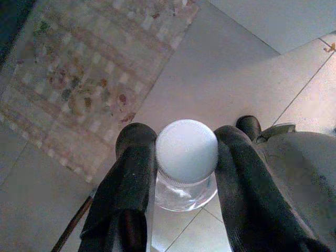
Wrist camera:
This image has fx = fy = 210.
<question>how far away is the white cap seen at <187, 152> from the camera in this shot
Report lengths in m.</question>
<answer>Around 0.09 m.</answer>
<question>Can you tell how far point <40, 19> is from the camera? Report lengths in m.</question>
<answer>Roughly 0.67 m from the viewpoint.</answer>
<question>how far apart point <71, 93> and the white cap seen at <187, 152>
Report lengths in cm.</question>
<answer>Roughly 69 cm in a straight line.</answer>
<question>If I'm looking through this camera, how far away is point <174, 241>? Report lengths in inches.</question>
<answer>Its depth is about 28 in.</answer>
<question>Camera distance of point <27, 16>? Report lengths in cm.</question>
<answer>67 cm.</answer>
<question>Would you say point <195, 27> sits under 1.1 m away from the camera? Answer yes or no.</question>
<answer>Yes</answer>
